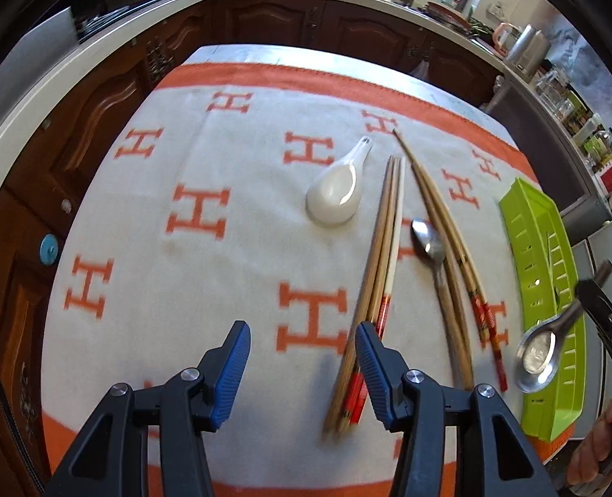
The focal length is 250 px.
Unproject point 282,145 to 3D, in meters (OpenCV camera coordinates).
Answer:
(-0.021, -0.095, 0.217)

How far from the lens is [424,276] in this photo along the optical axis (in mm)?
185

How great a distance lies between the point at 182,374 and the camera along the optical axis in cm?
7.5

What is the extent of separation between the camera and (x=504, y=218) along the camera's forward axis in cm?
24.0

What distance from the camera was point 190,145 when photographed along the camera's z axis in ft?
0.668

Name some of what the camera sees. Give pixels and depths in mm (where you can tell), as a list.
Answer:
- green tray (546, 249)
- white ceramic spoon (336, 192): 186 mm
- steel spoon (540, 355)

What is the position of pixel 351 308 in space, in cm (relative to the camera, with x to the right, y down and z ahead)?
(3.1, 4.1, 16.5)

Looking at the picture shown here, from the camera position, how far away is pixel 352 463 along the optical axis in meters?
0.119

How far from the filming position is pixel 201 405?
0.217 feet

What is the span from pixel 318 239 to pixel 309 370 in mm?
92

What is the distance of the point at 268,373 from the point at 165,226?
128mm

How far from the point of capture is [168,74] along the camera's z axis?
259 mm

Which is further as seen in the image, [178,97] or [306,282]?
[178,97]

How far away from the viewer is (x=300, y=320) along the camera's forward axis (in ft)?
0.513

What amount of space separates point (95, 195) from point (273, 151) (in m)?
0.174

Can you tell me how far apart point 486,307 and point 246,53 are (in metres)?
0.473

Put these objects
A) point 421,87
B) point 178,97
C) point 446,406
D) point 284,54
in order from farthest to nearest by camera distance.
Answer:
point 421,87
point 284,54
point 178,97
point 446,406

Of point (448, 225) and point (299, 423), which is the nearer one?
point (299, 423)
